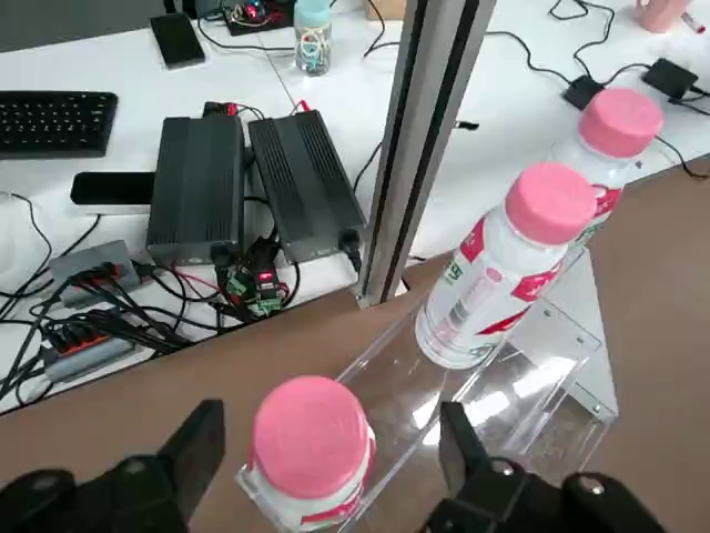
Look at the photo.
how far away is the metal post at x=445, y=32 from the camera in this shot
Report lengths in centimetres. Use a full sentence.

In this image, the depth of the metal post at x=445, y=32 is roughly 24.5 centimetres.

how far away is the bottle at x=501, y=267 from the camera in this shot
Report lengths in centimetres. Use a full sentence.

In this image, the depth of the bottle at x=501, y=267 is roughly 22.6 centimetres.

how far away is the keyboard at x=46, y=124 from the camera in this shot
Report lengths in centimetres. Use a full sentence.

In this image, the depth of the keyboard at x=46, y=124 is roughly 70.1 centimetres.

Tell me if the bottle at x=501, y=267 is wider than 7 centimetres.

No.

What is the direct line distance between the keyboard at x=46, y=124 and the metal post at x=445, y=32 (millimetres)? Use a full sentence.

The estimated distance from the metal post at x=445, y=32 to the keyboard at x=46, y=124 is 731 millimetres.

